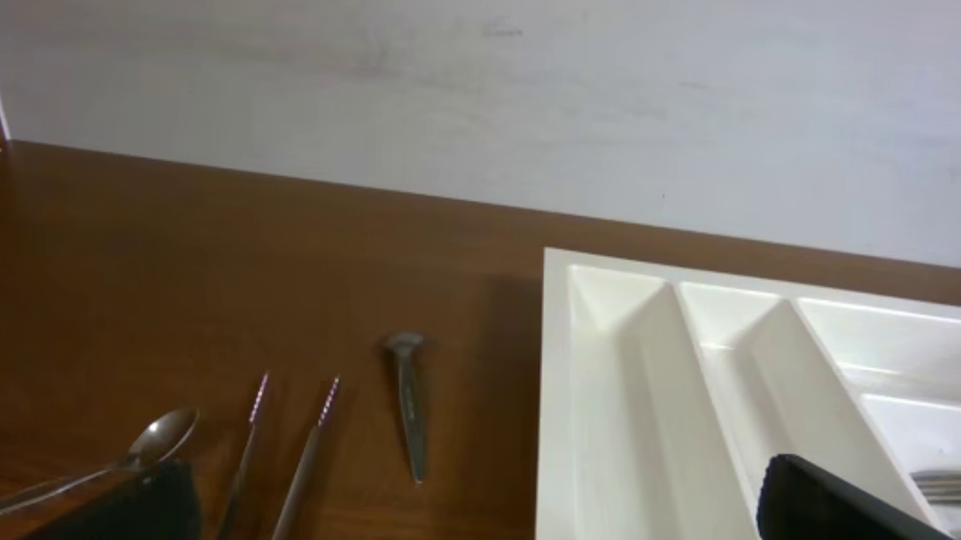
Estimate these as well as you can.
Q1. Tell me the horizontal and vertical moves to align the end effector with the fork at [950, 487]. [centimetres]
A1. Right 26.3 centimetres / down 17.9 centimetres

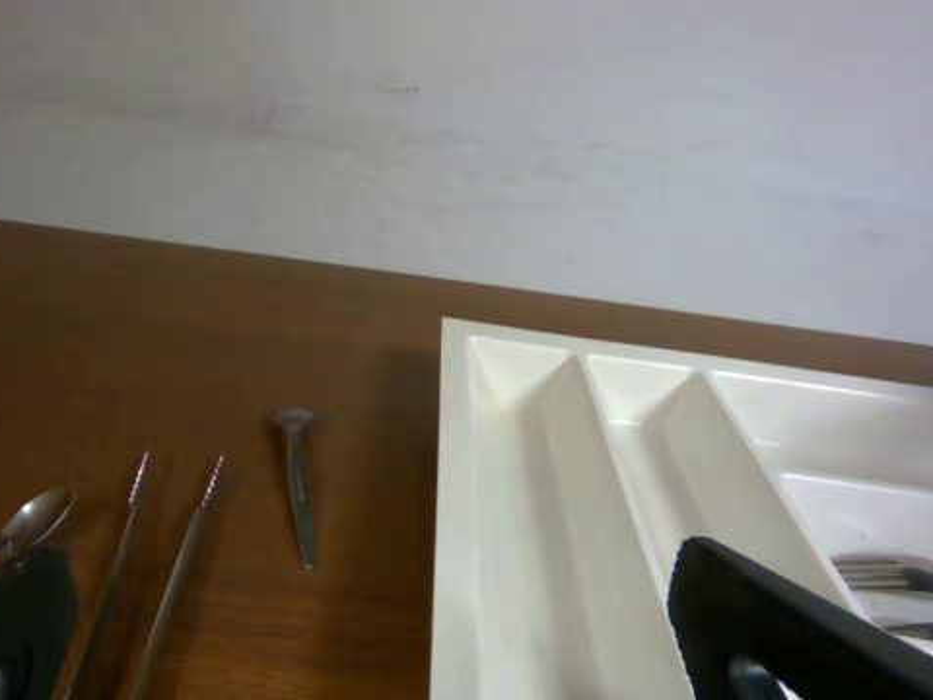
Q2. Tell me the horizontal and vertical moves to align the end effector with the fork at [873, 572]. [centimetres]
A2. Right 26.3 centimetres / down 17.9 centimetres

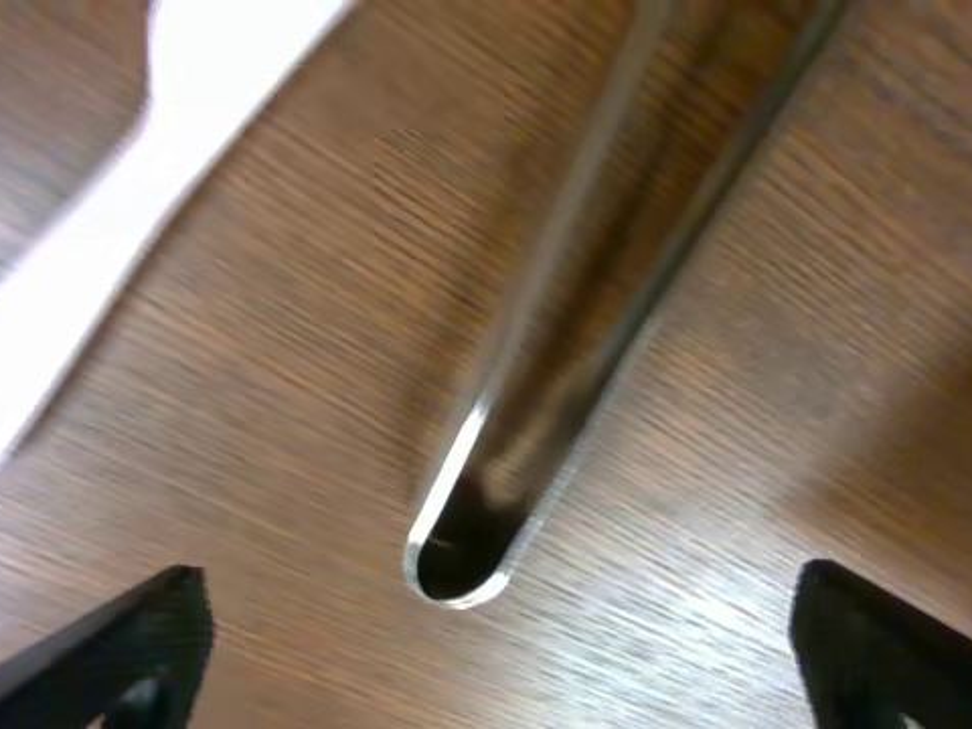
Q3. Tell me the horizontal and vertical moves to align the end effector with the spoon at [227, 43]. [centimetres]
A3. Left 4.8 centimetres / up 7.3 centimetres

